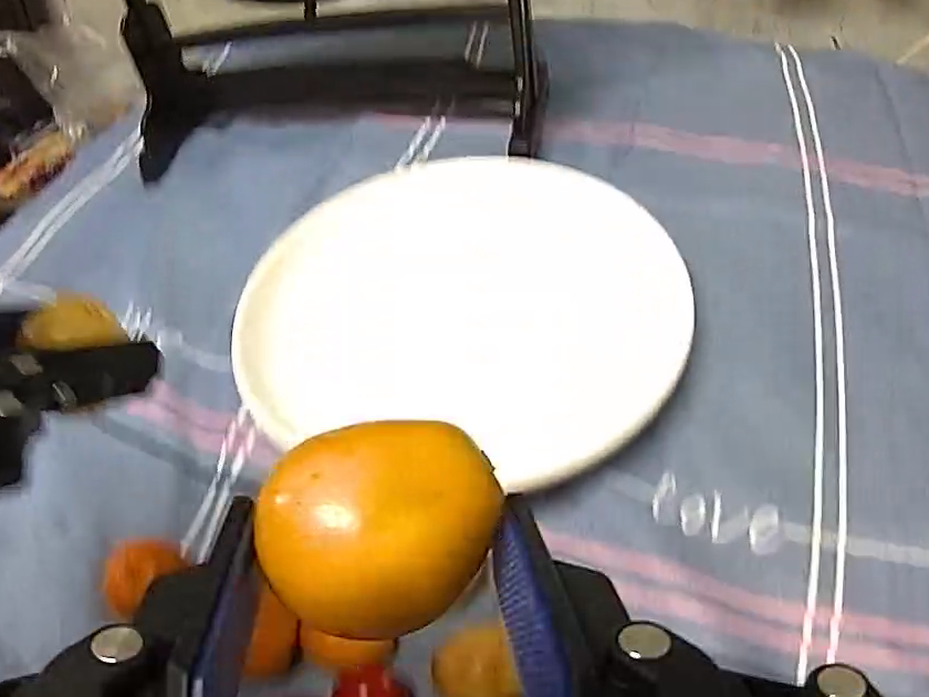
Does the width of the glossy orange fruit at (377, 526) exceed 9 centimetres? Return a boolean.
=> False
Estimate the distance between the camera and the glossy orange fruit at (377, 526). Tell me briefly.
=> Roughly 10.1 centimetres.
